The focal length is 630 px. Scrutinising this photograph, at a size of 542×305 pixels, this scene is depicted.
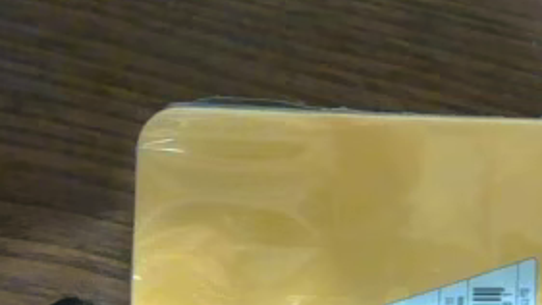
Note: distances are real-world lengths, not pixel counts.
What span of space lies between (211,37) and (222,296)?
0.160ft

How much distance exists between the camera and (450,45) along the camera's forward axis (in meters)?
0.12

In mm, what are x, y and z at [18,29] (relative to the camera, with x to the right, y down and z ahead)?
(-48, -24, 133)

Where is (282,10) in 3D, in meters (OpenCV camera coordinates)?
(0.003, -0.028, 0.122)

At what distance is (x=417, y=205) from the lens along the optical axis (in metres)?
0.10

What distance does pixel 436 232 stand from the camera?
10.5 cm

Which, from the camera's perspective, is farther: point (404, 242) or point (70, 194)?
point (70, 194)

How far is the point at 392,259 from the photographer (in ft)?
0.35

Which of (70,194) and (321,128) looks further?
(70,194)

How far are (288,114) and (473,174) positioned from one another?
3.3 centimetres

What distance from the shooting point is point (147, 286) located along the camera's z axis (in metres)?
0.12

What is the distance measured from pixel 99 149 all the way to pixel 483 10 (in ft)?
0.26

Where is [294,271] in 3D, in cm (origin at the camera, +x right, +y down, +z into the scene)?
(0.4, 2.0, 10.9)

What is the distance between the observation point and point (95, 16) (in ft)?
0.43

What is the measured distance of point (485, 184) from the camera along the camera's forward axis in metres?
0.10

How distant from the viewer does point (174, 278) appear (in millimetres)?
113

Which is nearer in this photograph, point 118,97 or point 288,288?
point 288,288

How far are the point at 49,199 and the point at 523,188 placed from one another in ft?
0.30

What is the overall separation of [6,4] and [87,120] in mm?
28

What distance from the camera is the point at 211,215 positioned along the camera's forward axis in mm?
111

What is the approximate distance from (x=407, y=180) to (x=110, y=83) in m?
0.06
